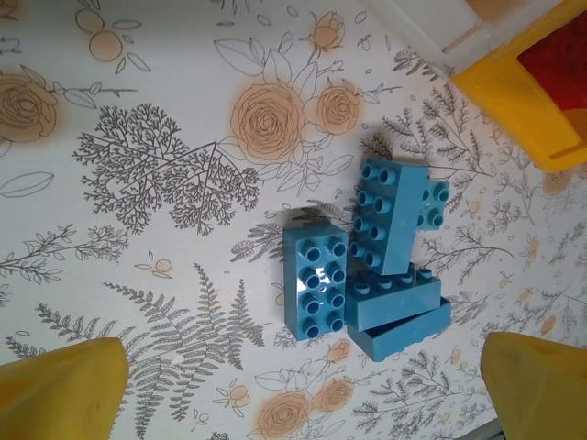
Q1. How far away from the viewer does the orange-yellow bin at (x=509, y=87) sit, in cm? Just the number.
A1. 18.6

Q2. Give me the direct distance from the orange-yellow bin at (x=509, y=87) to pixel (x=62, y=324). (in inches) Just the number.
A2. 10.0

